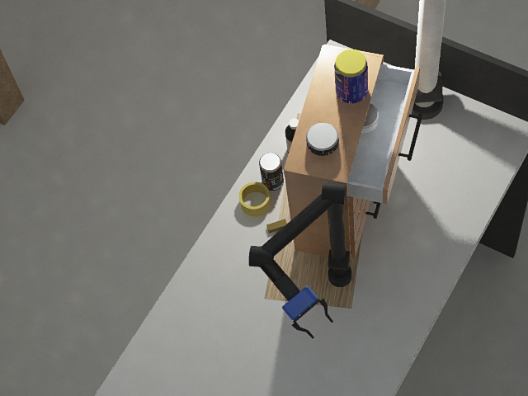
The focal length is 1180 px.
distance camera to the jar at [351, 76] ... 3.02 m
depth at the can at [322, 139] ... 3.04 m
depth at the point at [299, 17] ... 5.00 m
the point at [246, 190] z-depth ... 3.53 m
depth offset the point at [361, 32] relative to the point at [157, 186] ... -0.98 m
